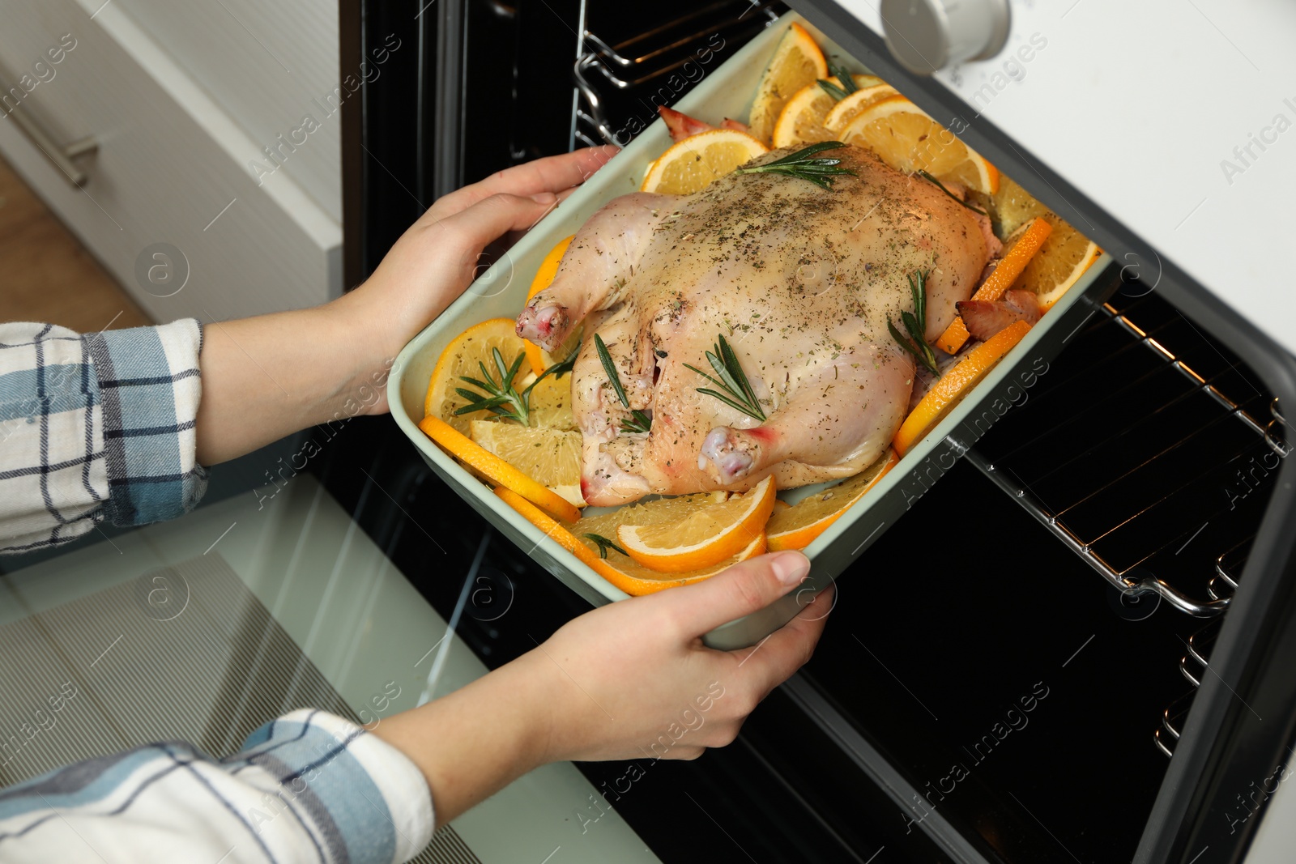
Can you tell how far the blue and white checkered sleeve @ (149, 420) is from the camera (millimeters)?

798 millimeters

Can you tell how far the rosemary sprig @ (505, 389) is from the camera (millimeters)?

806 millimeters

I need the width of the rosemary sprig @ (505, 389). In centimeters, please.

4 centimeters

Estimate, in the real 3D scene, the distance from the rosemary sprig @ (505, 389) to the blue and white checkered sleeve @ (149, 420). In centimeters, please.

18 centimeters

